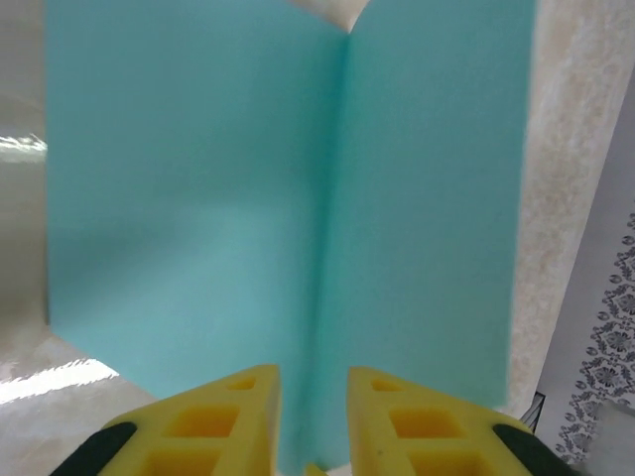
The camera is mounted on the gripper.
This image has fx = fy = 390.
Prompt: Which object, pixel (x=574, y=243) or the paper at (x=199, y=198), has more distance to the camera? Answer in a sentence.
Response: Seen from the camera, of pixel (x=574, y=243) and the paper at (x=199, y=198) the further one is pixel (x=574, y=243).

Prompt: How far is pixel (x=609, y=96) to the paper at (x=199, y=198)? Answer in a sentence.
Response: The 3D distance between pixel (x=609, y=96) and the paper at (x=199, y=198) comes to 521 mm.

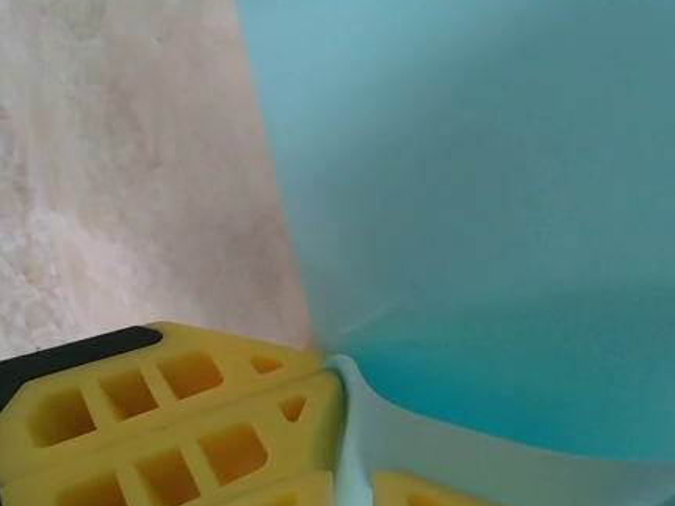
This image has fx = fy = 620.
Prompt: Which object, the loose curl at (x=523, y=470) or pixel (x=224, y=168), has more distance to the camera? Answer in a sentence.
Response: Seen from the camera, of the loose curl at (x=523, y=470) and pixel (x=224, y=168) the further one is pixel (x=224, y=168).

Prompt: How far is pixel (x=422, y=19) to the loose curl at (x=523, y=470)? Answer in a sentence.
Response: The 3D distance between pixel (x=422, y=19) and the loose curl at (x=523, y=470) comes to 65 mm.

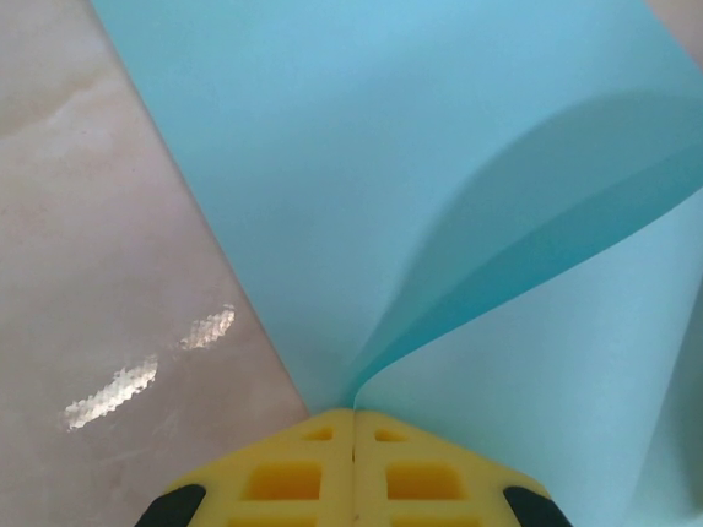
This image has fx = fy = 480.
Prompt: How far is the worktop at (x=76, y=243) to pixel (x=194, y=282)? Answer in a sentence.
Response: The 3D distance between the worktop at (x=76, y=243) and pixel (x=194, y=282) comes to 22 mm.

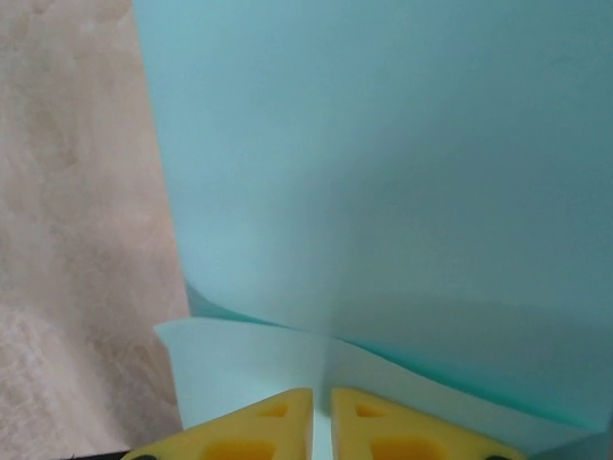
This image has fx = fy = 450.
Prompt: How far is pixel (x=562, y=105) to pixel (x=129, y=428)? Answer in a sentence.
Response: The 3D distance between pixel (x=562, y=105) and pixel (x=129, y=428) comes to 191 mm.

